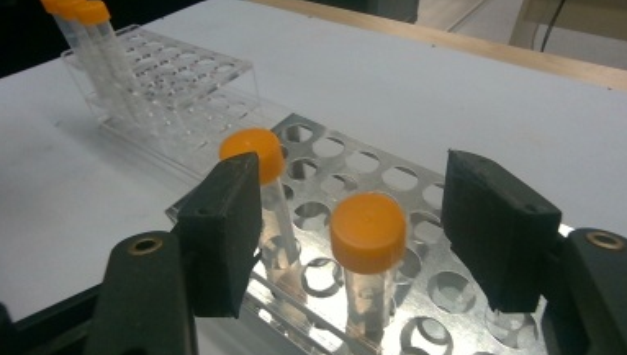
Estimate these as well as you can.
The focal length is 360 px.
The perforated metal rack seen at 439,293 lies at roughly 13.8 centimeters from the camera.
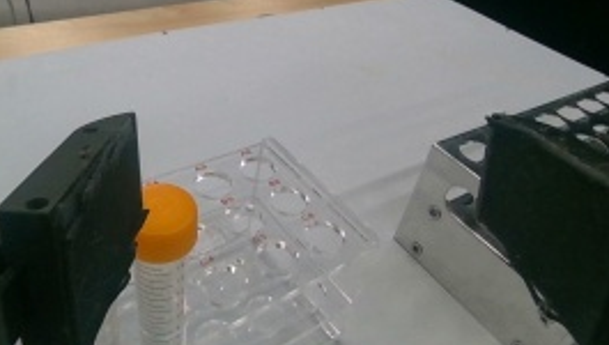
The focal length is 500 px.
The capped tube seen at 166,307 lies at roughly 14.9 centimeters from the camera.
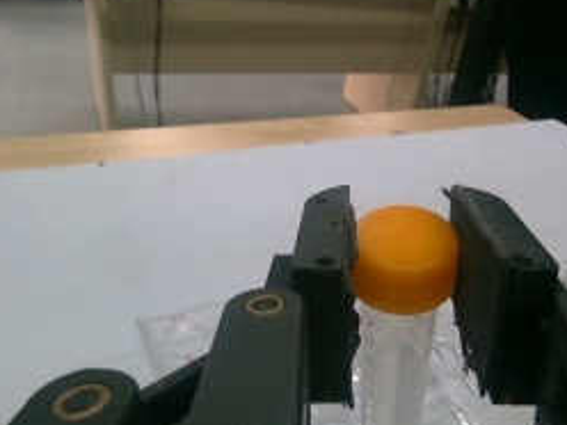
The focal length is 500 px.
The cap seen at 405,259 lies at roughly 7.7 centimeters from the camera.
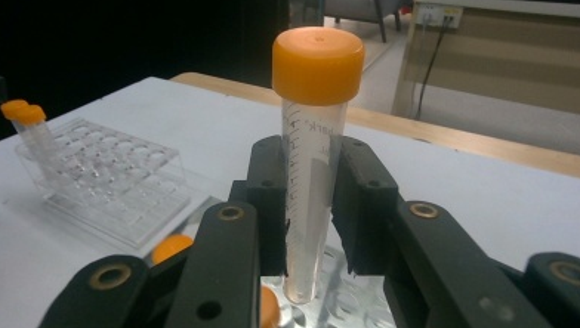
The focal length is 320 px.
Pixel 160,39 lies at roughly 139.1 centimeters from the camera.
